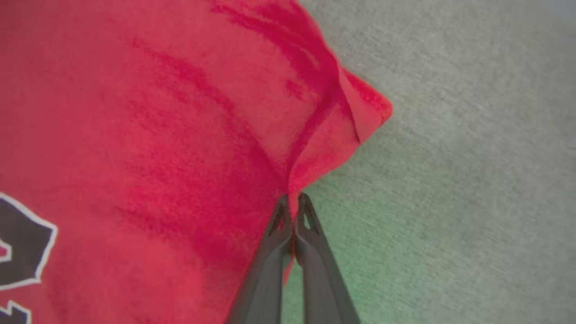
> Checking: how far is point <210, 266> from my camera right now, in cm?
I'd estimate 10.7 cm.
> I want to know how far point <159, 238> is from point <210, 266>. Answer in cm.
Somewhere around 2.8 cm.
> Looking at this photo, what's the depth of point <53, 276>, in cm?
Roughly 10.4 cm from the viewpoint.
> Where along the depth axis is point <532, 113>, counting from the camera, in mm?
Point <532, 113> sits about 128 mm away.
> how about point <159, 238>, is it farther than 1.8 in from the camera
Yes.
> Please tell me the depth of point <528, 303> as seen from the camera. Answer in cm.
About 12.9 cm.
